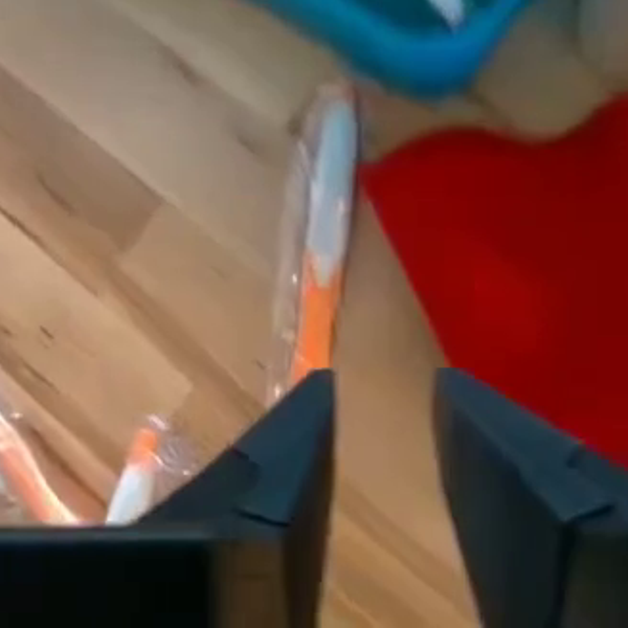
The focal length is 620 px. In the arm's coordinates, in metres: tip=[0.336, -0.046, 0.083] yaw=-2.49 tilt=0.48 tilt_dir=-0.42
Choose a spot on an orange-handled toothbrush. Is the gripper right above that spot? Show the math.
Orange-handled toothbrush: pixel (320, 253)
Spot straight below the gripper: (435, 356)
Offset right in the picture ~ -0.035 m
Offset up in the picture ~ 0.033 m
Picture right, in the arm's axes = (cos(yaw), sin(yaw)) = (cos(-2.49), sin(-2.49)) = (-0.795, -0.606)
Picture up, in the arm's axes = (-sin(yaw), cos(yaw)) = (0.606, -0.795)
Move = offset right * picture right + offset up * picture up = -0.035 * (-0.795, -0.606) + 0.033 * (0.606, -0.795) = (0.048, -0.005) m
Goal = tip + move = (0.336, -0.046) + (0.048, -0.005) = (0.384, -0.051) m
Distance to move = sqrt(0.048**2 + (-0.005)**2) = 0.048 m
Lined up (within 0.02 m)? 0.048 >= 0.02, so no
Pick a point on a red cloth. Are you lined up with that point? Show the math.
Red cloth: pixel (609, 267)
Spot straight below the gripper: (435, 356)
Offset right in the picture ~ 0.049 m
Offset up in the picture ~ 0.027 m
Picture right, in the arm's axes = (cos(yaw), sin(yaw)) = (cos(-2.49), sin(-2.49)) = (-0.795, -0.606)
Picture up, in the arm's axes = (-sin(yaw), cos(yaw)) = (0.606, -0.795)
Move = offset right * picture right + offset up * picture up = 0.049 * (-0.795, -0.606) + 0.027 * (0.606, -0.795) = (-0.023, -0.051) m
Goal = tip + move = (0.336, -0.046) + (-0.023, -0.051) = (0.313, -0.097) m
Distance to move = sqrt((-0.023)**2 + (-0.051)**2) = 0.056 m
Lined up (within 0.02 m)? 0.056 >= 0.02, so no
